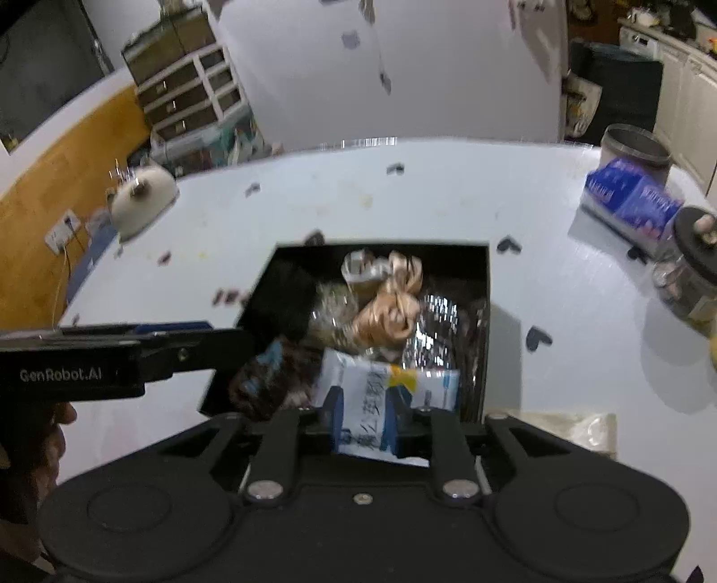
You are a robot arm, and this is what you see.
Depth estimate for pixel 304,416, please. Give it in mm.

89 millimetres

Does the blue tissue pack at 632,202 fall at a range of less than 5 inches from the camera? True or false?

False

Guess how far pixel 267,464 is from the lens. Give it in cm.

6.3 centimetres

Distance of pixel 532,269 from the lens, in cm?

30.7 centimetres

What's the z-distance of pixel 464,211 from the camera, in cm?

38.1 centimetres

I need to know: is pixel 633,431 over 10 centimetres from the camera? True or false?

True

